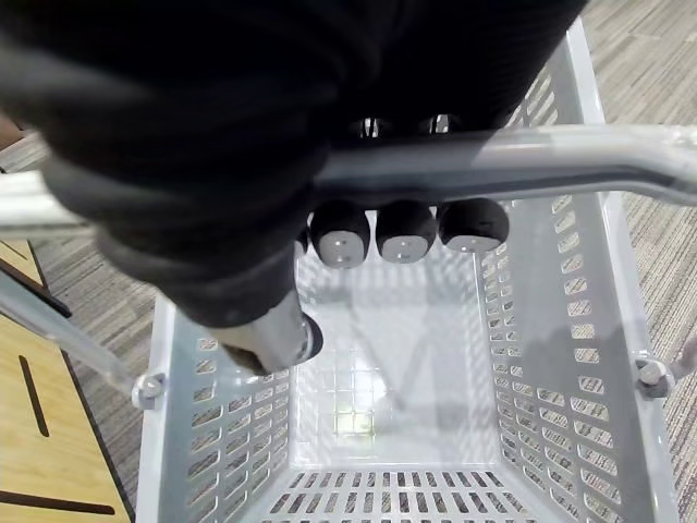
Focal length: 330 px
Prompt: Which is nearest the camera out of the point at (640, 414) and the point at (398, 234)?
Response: point at (398, 234)

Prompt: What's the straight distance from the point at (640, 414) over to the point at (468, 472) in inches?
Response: 7.5

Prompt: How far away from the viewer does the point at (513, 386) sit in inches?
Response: 11.1

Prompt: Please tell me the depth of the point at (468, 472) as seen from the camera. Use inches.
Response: 11.6

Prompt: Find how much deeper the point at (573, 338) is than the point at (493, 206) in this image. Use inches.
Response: 4.1

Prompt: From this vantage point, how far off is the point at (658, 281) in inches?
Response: 25.5

